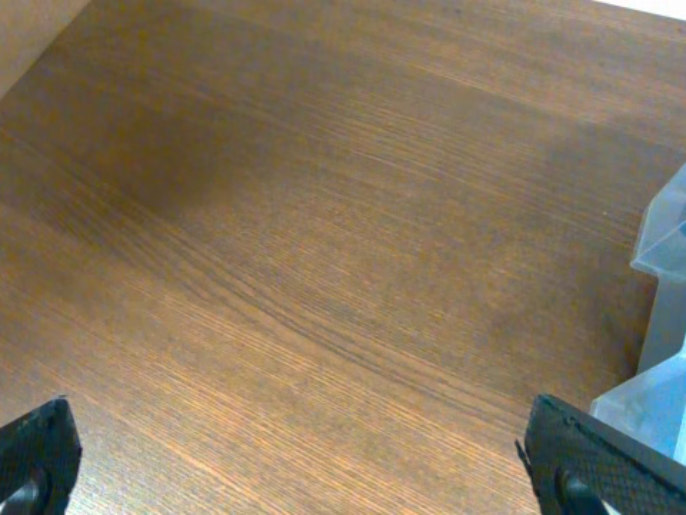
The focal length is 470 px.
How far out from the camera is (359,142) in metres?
0.41

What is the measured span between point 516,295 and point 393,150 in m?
0.16

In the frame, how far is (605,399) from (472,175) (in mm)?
190

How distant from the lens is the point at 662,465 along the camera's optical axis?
69mm

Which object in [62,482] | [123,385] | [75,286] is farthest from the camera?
[75,286]

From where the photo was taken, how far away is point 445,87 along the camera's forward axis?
0.43 meters

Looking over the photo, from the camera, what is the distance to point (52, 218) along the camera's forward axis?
0.39 m

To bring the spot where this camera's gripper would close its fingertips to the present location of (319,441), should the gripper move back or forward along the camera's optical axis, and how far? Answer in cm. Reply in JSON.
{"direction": "forward", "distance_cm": 21.6}

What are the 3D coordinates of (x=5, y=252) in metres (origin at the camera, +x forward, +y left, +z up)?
(0.374, 0.290, 0.004)

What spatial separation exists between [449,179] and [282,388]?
21.4 cm

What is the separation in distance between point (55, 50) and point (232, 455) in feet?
1.50

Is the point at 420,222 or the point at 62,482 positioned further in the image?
the point at 420,222

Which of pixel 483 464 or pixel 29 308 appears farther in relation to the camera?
pixel 29 308

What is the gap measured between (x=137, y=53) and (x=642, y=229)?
48.8 centimetres

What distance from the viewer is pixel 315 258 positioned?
366mm

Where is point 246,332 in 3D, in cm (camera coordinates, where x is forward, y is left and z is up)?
(34.2, 7.3, -5.6)

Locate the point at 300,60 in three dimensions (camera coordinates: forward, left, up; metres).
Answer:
(0.451, 0.042, 0.192)

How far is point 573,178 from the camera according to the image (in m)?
0.39

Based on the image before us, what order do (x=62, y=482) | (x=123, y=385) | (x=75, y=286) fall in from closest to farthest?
(x=62, y=482) < (x=123, y=385) < (x=75, y=286)

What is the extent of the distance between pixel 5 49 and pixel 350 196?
0.38 meters

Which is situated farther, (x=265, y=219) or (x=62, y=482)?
(x=265, y=219)

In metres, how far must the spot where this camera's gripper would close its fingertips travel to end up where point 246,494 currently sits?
0.24

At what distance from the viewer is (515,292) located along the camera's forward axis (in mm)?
351

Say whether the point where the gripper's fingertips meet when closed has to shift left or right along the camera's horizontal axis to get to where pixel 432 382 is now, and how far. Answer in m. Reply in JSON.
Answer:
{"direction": "right", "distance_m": 0.069}

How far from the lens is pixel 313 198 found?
1.273 ft

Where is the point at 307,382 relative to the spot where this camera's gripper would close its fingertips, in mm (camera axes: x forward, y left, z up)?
(232, 17, -54)

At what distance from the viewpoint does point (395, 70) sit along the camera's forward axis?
44.2 cm
